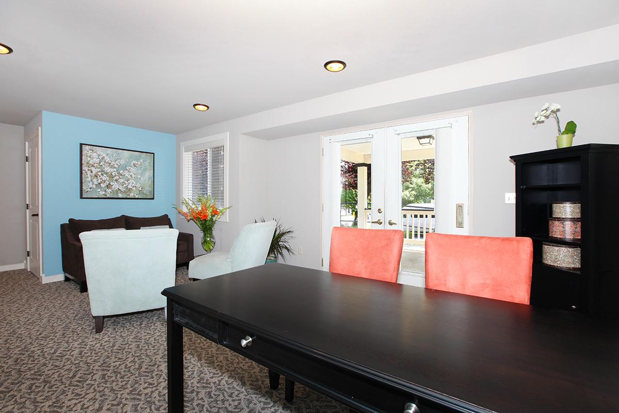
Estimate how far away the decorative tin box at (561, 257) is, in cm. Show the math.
Edges: (541, 254), (581, 258)
Physical size: about 31.3 cm
Size in pixels = sqrt((581 - 541)^2 + (258 - 254)^2) = 40 px
Focal length: about 300 px
Depth = focal length * physical size / size in pixels = 300 * 31.3 / 40 = 234.8 cm
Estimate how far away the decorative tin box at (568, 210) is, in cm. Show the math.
Edges: (551, 210), (581, 210)
Physical size: about 23.2 cm
Size in pixels = 581 - 551 = 30 px
Depth = focal length * physical size / size in pixels = 300 * 23.2 / 30 = 232.0 cm
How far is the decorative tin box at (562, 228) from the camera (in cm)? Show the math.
Edges: (548, 228), (581, 229)
Physical size: about 25.8 cm
Size in pixels = sqrt((581 - 548)^2 + (229 - 228)^2) = 33 px
Depth = focal length * physical size / size in pixels = 300 * 25.8 / 33 = 234.5 cm
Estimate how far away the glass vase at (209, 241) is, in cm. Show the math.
Edges: (206, 231), (209, 253)
Physical size: about 26.6 cm
Size in pixels = sqrt((209 - 206)^2 + (253 - 231)^2) = 22 px
Depth = focal length * physical size / size in pixels = 300 * 26.6 / 22 = 362.7 cm
